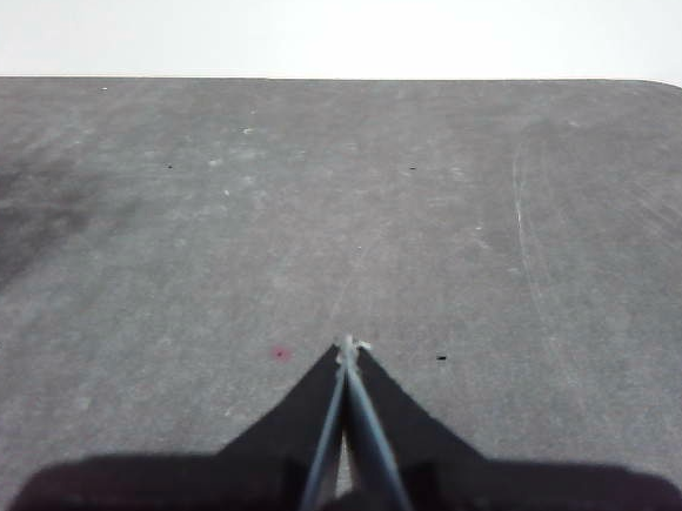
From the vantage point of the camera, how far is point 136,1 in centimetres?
67.8

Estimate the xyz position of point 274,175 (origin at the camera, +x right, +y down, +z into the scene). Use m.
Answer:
(-0.060, -0.072, 0.480)

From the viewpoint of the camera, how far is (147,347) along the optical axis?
0.299 meters

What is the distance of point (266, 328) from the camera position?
311 millimetres

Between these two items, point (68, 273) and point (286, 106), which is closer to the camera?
point (68, 273)

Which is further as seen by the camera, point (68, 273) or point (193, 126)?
point (193, 126)

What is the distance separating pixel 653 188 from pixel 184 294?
1.295 feet

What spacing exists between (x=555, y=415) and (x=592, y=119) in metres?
0.446

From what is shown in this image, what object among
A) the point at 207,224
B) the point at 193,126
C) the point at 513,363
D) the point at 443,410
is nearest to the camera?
the point at 443,410

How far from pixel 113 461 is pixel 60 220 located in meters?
0.407

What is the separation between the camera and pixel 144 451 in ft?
0.801

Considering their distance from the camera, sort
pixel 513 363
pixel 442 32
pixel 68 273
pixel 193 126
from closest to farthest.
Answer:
pixel 513 363 → pixel 68 273 → pixel 193 126 → pixel 442 32

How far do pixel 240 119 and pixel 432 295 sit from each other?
359 mm

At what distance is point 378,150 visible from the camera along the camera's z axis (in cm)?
52.4

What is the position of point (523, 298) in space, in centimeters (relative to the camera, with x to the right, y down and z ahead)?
(11.5, 2.7, 33.2)

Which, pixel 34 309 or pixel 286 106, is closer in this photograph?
pixel 34 309

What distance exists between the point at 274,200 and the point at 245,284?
0.379 feet

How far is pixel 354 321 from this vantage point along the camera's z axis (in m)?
0.316

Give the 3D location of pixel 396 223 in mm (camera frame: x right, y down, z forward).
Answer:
(43, -25, 409)

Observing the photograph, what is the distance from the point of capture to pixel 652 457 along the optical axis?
0.786 ft

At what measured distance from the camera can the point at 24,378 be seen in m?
0.280

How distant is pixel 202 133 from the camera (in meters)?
0.563

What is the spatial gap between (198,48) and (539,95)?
446 millimetres
